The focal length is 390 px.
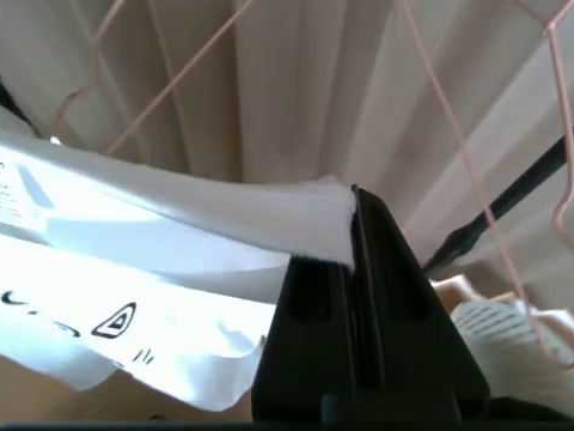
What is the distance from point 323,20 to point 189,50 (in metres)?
0.270

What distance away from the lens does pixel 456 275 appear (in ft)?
4.154

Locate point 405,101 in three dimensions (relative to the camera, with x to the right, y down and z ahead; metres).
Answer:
(0.221, -0.212, 0.701)

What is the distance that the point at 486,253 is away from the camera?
1.040 metres

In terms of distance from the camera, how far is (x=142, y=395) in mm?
1143

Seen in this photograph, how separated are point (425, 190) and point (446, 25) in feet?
1.221

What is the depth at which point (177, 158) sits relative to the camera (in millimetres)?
1197

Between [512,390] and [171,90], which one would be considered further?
[512,390]

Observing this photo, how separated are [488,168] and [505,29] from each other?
37.9 cm

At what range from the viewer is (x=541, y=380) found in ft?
3.374

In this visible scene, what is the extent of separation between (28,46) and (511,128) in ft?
3.487

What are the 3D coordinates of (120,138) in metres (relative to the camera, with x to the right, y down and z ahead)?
(-0.477, -0.223, 1.149)

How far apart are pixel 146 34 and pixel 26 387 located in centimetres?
102.2

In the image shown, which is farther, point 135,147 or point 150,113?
point 135,147

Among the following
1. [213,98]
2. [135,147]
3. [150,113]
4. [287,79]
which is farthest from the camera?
[135,147]

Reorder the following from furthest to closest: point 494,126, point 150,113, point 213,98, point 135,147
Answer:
point 135,147 > point 150,113 > point 213,98 > point 494,126

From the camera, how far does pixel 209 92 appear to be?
0.845 m

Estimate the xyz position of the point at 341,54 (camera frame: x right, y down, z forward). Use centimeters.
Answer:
(9.6, -28.2, 67.1)

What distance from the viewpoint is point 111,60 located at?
855 mm

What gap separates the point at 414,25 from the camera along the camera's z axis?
530 millimetres

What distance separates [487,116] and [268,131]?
1.390 feet

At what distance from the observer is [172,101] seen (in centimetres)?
87.8

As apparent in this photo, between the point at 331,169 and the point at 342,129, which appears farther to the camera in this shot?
the point at 331,169
